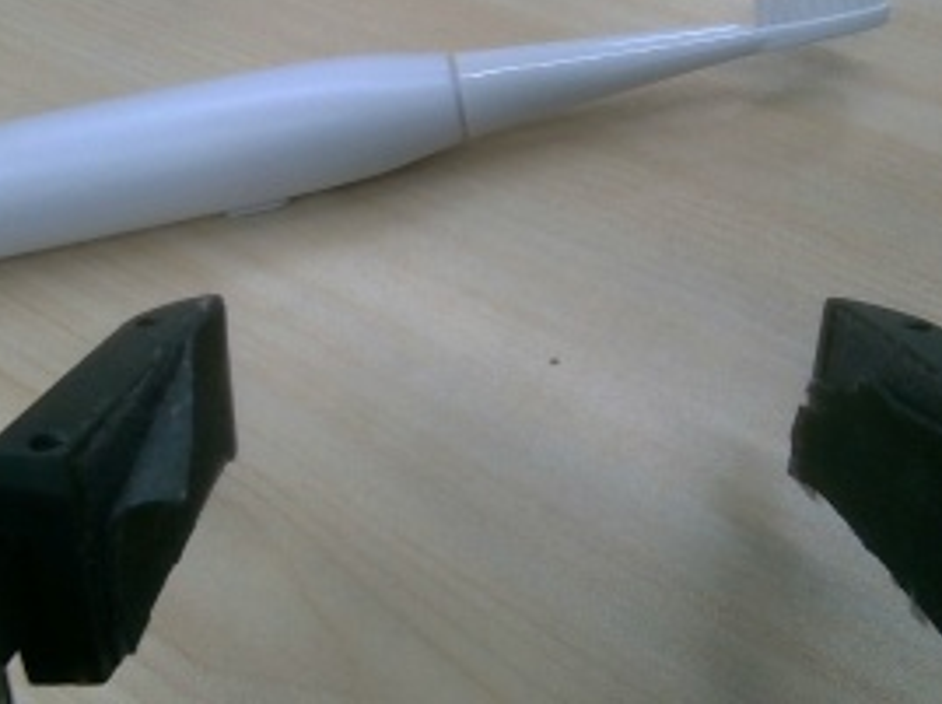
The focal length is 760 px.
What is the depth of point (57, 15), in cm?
18.9
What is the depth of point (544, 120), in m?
0.154
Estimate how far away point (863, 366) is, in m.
0.082
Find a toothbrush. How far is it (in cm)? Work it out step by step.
Location: (145, 159)
Endpoints: (282, 68), (307, 192)
Size in the image = sqrt((307 - 282)^2 + (192 - 68)^2) = 126 px
Real size: about 2.4 cm
Depth = focal length * real size / size in the image = 760 * 2.4 / 126 = 14.5 cm
